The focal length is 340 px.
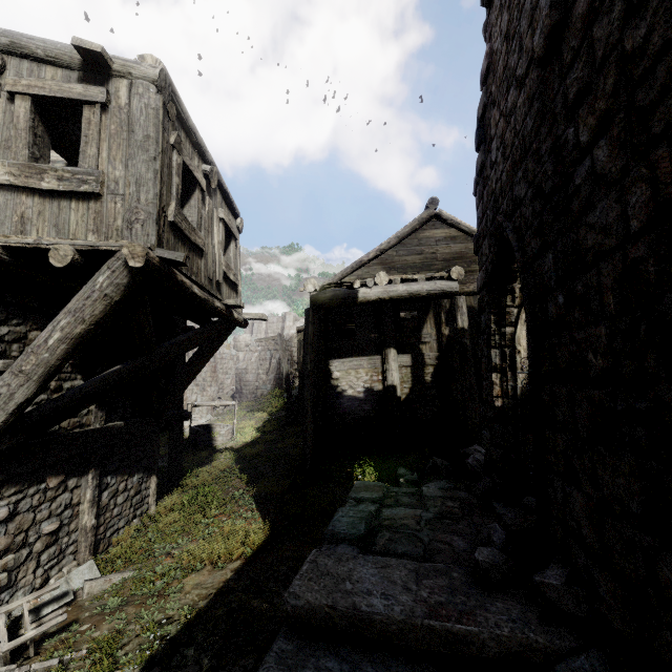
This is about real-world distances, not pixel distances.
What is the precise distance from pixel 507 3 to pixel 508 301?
3.91 m

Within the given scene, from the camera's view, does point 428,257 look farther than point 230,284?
Yes

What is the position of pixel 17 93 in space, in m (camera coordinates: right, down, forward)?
(-4.32, -3.28, 4.56)

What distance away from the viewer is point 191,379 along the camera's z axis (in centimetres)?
876

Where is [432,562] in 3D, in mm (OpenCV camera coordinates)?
(1009, 2375, 3527)

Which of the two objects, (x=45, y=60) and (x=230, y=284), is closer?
(x=45, y=60)

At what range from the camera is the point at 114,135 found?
15.1 ft

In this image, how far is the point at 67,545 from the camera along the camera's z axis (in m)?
5.76

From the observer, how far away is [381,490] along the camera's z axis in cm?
571

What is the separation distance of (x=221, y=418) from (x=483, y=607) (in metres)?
21.5

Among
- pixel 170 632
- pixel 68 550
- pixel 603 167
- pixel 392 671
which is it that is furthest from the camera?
pixel 68 550

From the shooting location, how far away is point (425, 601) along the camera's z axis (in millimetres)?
2830

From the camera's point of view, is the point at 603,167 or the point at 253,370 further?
the point at 253,370

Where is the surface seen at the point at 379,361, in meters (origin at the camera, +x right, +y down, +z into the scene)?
(1.55, 0.92, 11.98)

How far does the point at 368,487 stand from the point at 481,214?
5.35 metres

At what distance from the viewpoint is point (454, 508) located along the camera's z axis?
5039mm

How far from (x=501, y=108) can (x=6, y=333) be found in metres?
7.70

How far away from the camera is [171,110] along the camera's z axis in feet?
17.0

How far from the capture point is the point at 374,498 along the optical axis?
536 centimetres

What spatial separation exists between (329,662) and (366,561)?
3.20 ft

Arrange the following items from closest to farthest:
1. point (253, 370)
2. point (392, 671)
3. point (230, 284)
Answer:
point (392, 671)
point (230, 284)
point (253, 370)

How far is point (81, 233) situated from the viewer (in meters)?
4.43

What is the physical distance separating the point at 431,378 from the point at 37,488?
34.2 ft
